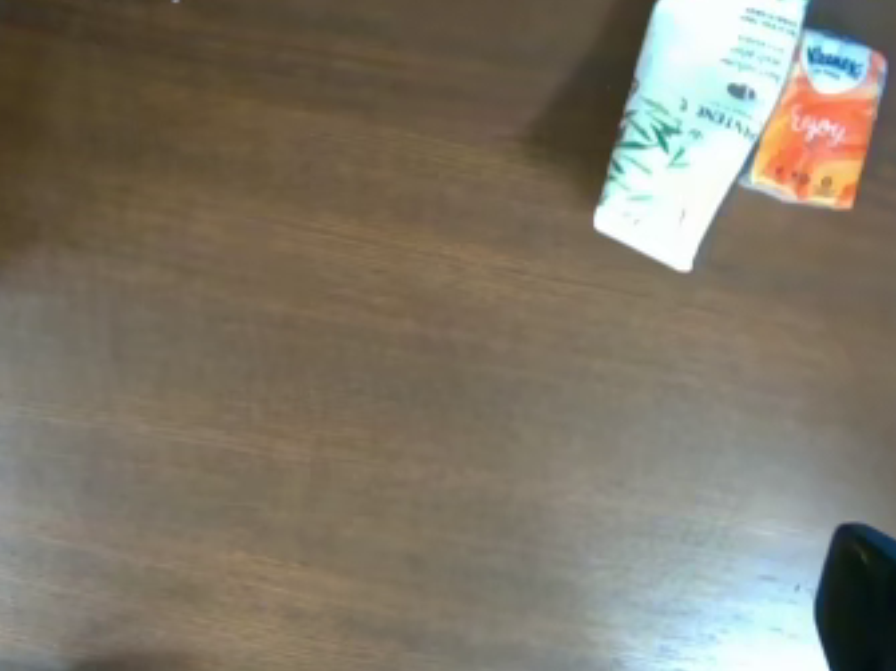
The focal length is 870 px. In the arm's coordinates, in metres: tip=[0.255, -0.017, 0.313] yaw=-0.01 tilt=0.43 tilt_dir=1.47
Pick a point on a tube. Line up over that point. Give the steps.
Tube: at (715, 57)
Going straight down, the gripper lands at: (368, 324)
Gap right in the image ≈ 0.155 m
Gap up in the image ≈ 0.125 m
Image right, in the arm's axes = (cos(yaw), sin(yaw)) = (cos(-0.01), sin(-0.01)) = (1.000, -0.010)
Image up, in the arm's axes = (-sin(yaw), cos(yaw)) = (0.010, 1.000)
Move = gap right × image right + gap up × image up = 0.155 × (1.000, -0.010) + 0.125 × (0.010, 1.000) = (0.156, 0.123) m
Goal = tip + move = (0.255, -0.017) + (0.156, 0.123) = (0.411, 0.106) m
Length of the move = √(0.156² + 0.123²) = 0.199 m
Lined up before the move (within 0.02 m)? 0.199 ≥ 0.02, so no
